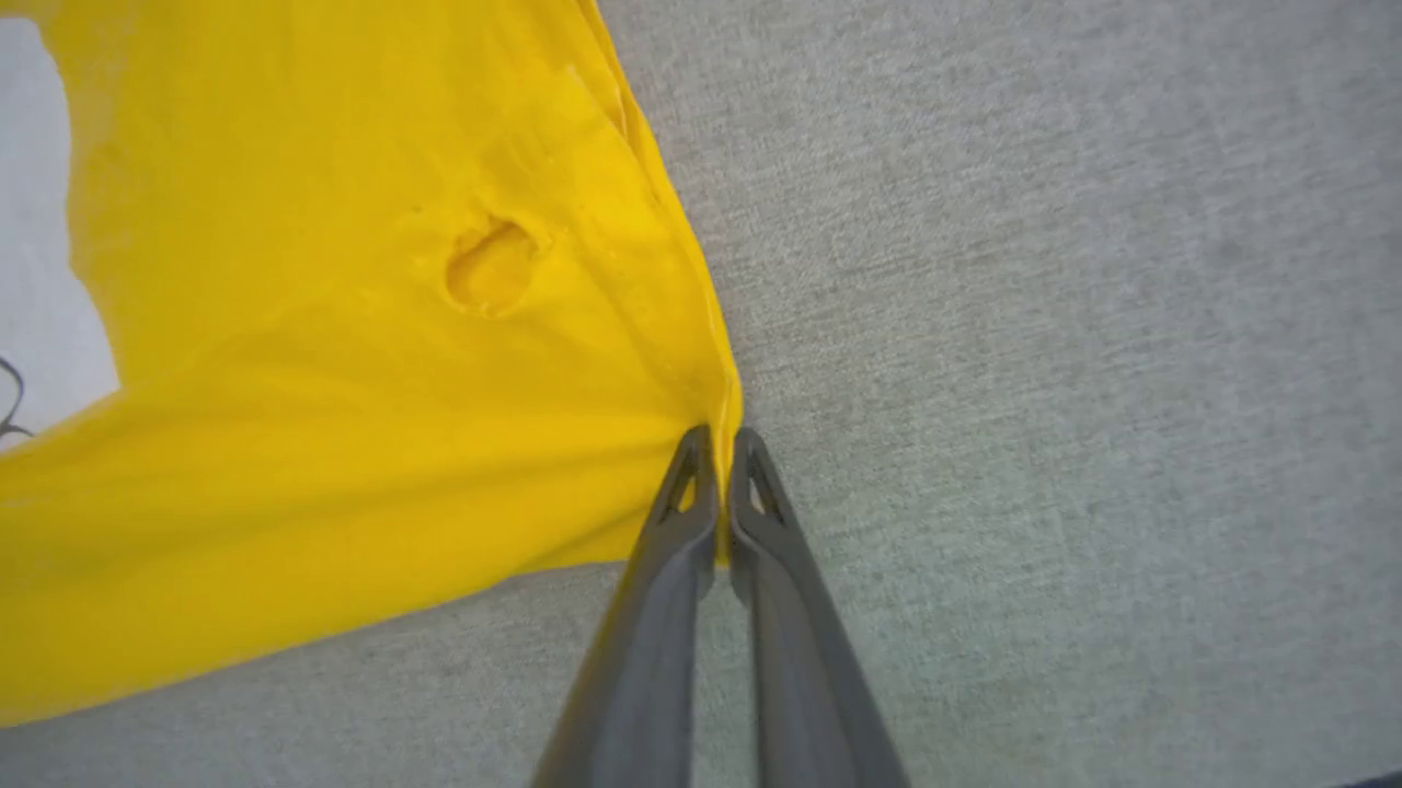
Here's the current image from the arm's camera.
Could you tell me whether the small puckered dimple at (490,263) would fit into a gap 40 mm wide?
yes
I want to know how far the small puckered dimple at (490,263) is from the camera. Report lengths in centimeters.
10.4
